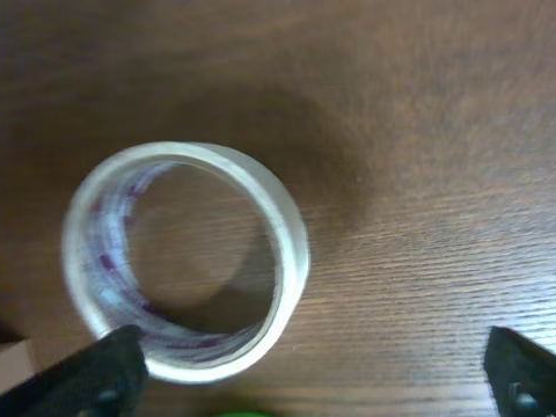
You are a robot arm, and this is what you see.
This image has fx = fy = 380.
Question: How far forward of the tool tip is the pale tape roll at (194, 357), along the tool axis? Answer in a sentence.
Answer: Measured along the approach axis, the fingertips are short of the pale tape roll at (194, 357) by 4.1 cm.

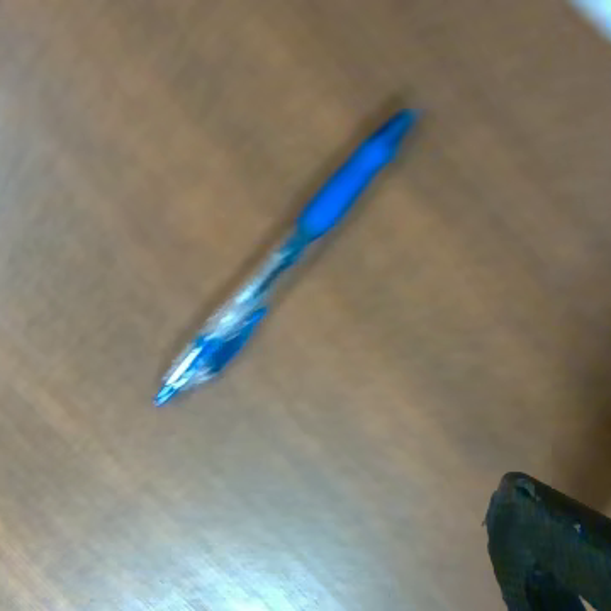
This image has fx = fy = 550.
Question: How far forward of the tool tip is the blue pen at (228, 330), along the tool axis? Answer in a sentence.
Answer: Measured along the approach axis, the fingertips are short of the blue pen at (228, 330) by 11.7 cm.

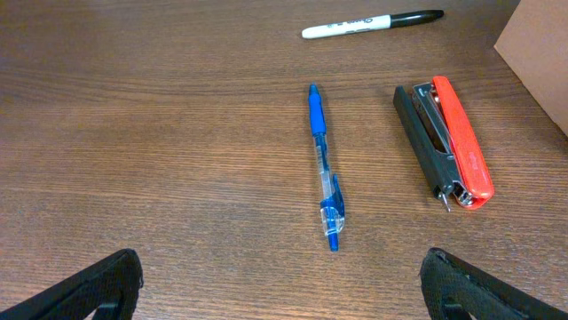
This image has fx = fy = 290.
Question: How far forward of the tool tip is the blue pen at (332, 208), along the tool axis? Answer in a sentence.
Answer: Measured along the approach axis, the fingertips are short of the blue pen at (332, 208) by 8.9 cm.

